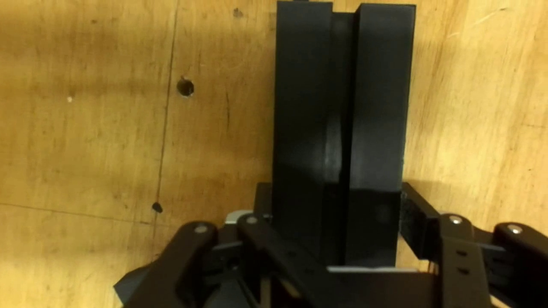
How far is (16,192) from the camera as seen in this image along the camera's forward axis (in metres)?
0.181

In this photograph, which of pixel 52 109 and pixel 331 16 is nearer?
pixel 331 16

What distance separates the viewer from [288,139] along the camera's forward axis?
14.7 cm

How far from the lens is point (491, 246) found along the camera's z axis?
113mm

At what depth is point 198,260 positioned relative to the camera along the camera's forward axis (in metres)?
0.100

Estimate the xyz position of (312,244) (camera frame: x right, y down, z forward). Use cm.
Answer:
(1.9, 4.4, 15.6)

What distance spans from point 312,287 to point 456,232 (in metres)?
0.065

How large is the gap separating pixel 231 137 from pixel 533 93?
16.7cm

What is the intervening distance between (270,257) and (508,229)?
8.7 cm

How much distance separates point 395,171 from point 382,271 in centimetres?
6.7

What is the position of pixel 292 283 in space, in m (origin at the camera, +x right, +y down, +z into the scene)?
(0.004, 0.034, 0.083)

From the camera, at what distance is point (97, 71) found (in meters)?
0.173

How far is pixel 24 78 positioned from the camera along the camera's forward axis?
6.82 inches

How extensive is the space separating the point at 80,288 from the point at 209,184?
0.102 m

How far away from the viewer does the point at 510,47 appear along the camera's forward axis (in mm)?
169

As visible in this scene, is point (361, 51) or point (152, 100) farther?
point (152, 100)

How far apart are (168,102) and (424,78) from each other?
141 millimetres

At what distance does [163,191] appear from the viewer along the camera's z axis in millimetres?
180

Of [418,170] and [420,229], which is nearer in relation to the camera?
[420,229]

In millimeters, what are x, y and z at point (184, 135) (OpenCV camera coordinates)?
(-51, -11, 176)

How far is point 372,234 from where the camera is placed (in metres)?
0.156
